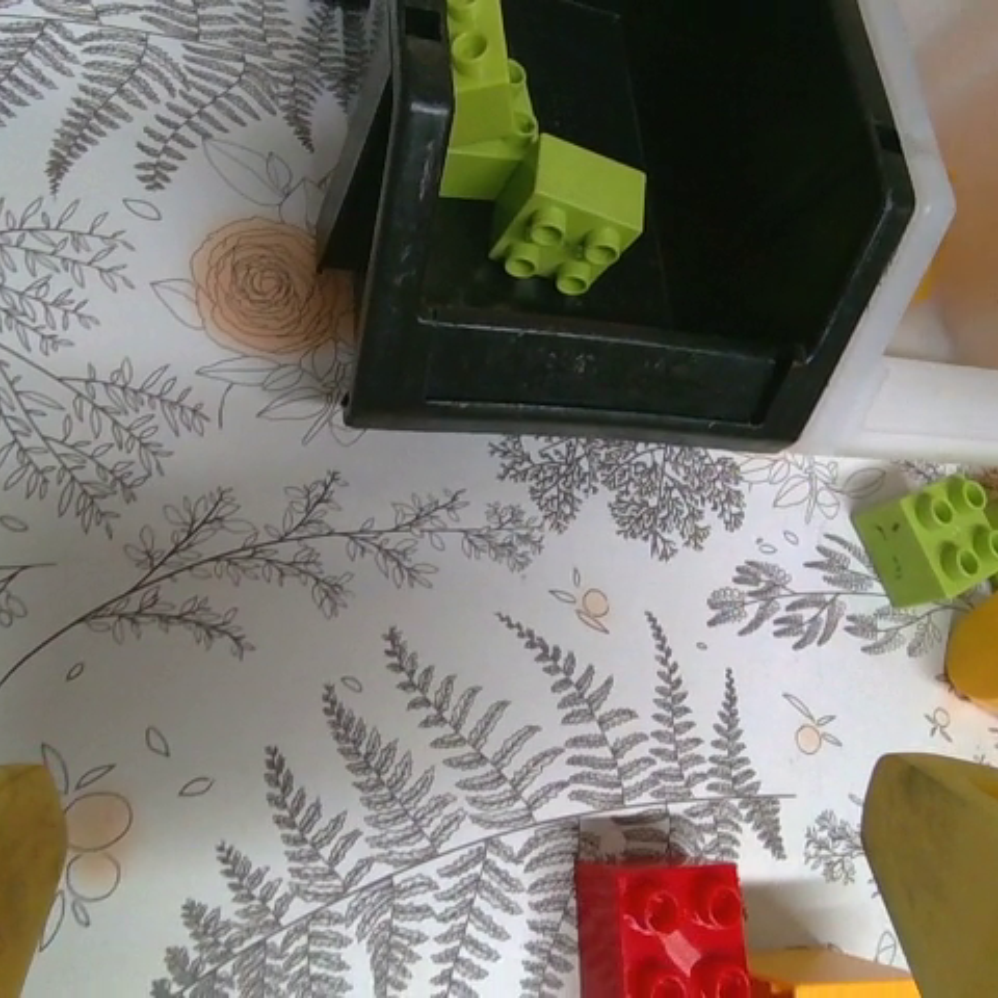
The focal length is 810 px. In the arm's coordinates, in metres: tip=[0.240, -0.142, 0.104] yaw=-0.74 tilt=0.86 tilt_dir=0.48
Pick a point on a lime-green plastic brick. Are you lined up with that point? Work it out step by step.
Lime-green plastic brick: pixel (932, 541)
Where the gripper would land if lowered straight down: (305, 794)
Error right in the image ≈ 0.176 m
Error up in the image ≈ 0.066 m
Image right, in the arm's axes = (cos(yaw), sin(yaw)) = (cos(-0.74), sin(-0.74)) = (0.738, -0.674)
Image up, in the arm's axes = (-sin(yaw), cos(yaw)) = (0.674, 0.738)
Move = error right × image right + error up × image up = 0.176 × (0.738, -0.674) + 0.066 × (0.674, 0.738) = (0.174, -0.070) m
New position = tip + move = (0.240, -0.142) + (0.174, -0.070) = (0.414, -0.212) m
Length of the move = √(0.174² + (-0.070)²) = 0.188 m
Lined up (within 0.02 m)? 0.188 ≥ 0.02, so no
